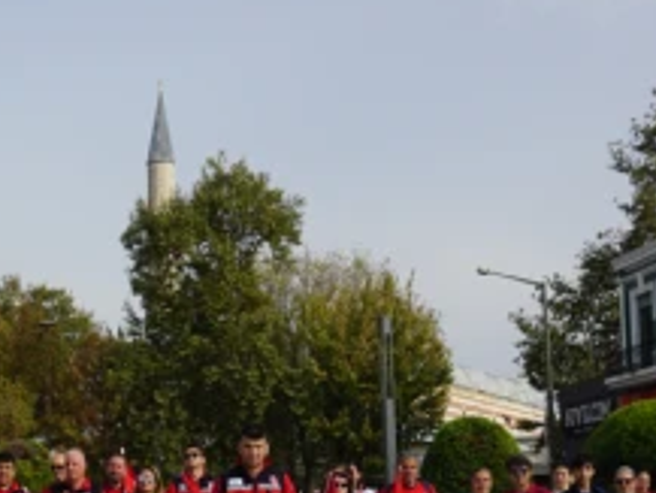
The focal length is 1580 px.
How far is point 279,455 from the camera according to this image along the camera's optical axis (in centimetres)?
5296

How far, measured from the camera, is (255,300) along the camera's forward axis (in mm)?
53519

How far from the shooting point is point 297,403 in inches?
1999

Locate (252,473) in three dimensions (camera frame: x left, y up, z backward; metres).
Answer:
(0.51, -1.55, -10.80)

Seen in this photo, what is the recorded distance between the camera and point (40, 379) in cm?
6061

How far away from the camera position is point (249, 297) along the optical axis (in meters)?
53.4

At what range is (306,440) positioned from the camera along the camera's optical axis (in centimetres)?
5112

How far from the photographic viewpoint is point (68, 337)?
202 ft

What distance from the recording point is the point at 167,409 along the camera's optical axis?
52547 mm

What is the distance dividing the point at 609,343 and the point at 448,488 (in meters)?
28.8

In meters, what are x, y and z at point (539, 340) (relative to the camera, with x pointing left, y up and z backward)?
(-7.02, -3.20, -54.73)

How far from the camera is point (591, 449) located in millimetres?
30688

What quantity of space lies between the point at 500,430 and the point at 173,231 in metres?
27.6

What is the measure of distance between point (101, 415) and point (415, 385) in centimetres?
1614

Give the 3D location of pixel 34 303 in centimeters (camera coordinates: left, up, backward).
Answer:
(1150, -222, -6160)
